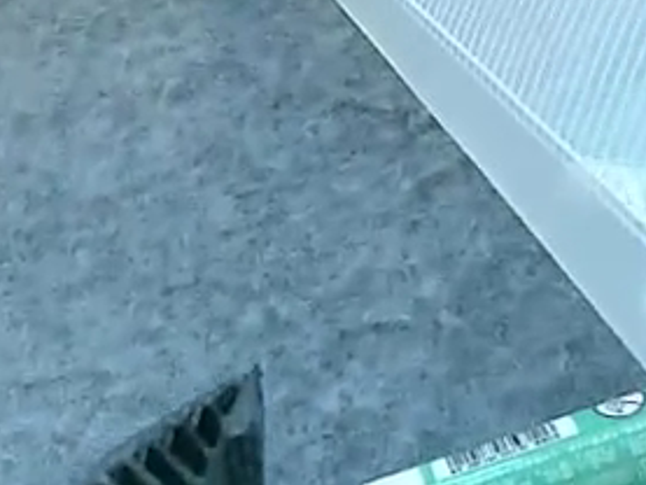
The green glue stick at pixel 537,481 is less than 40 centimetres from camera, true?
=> Yes
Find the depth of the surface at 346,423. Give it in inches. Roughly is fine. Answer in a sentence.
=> The camera sees the surface at 346,423 at a depth of 9 inches.
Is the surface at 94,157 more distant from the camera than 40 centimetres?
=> No
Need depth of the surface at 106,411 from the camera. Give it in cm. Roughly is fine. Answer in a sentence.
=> The surface at 106,411 appears at a camera distance of 23 centimetres.
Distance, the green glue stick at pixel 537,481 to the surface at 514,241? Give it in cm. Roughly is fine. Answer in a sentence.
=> The surface at 514,241 lies at a distance from the green glue stick at pixel 537,481 of about 6 centimetres.
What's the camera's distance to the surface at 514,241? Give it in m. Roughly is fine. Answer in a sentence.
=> The distance from the camera to the surface at 514,241 is 0.23 metres.
